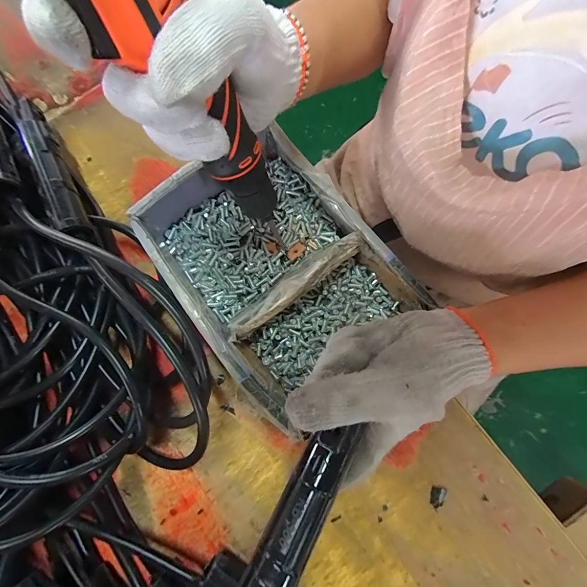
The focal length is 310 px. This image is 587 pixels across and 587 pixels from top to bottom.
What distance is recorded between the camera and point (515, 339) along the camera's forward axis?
0.211 m

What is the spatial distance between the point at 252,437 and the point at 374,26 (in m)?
0.380

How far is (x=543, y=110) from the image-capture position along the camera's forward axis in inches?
6.58

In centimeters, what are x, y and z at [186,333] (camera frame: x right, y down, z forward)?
(-9.1, 3.4, 26.4)

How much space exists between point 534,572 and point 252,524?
256 millimetres

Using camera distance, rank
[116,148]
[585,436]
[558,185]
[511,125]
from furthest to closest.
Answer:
[585,436] → [116,148] → [511,125] → [558,185]

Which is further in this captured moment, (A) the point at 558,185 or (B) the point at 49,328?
(B) the point at 49,328

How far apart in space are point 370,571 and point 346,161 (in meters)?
0.476

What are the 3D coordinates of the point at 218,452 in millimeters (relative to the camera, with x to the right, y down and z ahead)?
(-72, 153, 296)

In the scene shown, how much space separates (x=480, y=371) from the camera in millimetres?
204

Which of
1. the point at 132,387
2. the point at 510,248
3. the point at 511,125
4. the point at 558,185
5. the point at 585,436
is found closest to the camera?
the point at 558,185

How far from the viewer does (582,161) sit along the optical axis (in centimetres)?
16.5

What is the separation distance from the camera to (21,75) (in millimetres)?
391

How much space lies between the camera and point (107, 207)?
13.61 inches

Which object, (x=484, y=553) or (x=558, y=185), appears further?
(x=484, y=553)

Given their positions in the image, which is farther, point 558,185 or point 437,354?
point 437,354

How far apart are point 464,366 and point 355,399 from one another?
0.076m

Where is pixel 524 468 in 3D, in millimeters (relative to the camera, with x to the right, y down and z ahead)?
(937, 709, 1251)

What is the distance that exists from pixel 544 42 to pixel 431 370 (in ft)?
0.587

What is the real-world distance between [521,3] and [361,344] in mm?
194

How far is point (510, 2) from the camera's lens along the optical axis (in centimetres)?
15.2

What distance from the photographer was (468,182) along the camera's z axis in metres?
0.192

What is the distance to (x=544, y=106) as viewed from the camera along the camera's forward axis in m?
0.166
